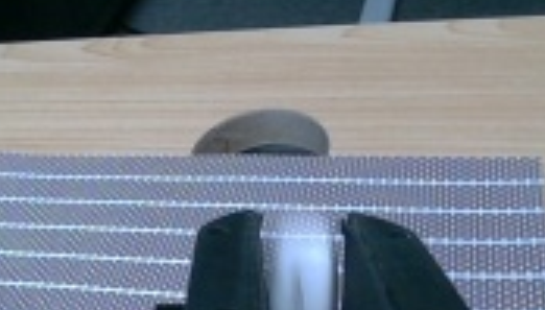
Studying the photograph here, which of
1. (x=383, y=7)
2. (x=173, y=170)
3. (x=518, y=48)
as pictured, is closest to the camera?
(x=173, y=170)

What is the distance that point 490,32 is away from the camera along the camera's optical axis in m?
0.283

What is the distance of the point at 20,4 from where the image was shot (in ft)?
4.617

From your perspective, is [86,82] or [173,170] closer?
[173,170]

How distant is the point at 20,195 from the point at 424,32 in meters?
0.174

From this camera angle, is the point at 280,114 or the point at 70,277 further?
the point at 280,114

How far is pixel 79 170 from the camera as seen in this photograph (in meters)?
0.252

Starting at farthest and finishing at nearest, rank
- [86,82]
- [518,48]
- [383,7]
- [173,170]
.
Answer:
[383,7], [86,82], [518,48], [173,170]

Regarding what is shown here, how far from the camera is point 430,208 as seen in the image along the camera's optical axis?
8.32 inches

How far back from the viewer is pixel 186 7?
1.736 meters

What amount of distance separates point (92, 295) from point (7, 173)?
80 mm

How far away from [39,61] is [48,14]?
1192 mm

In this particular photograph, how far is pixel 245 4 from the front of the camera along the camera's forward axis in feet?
5.565

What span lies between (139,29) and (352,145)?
4.995 feet

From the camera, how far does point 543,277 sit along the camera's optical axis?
18.5 cm

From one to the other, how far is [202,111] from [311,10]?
138.6 cm

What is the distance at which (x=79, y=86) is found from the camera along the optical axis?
0.301 m

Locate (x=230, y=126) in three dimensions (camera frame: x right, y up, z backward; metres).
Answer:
(-0.016, 0.010, -0.261)

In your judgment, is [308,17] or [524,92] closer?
[524,92]

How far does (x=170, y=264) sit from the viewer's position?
20.8 centimetres

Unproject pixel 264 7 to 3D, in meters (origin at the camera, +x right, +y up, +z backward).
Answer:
(-0.021, 0.347, -1.671)

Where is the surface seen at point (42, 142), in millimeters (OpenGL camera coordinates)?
(-93, 5, -272)

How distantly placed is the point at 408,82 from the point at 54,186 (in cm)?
13.8
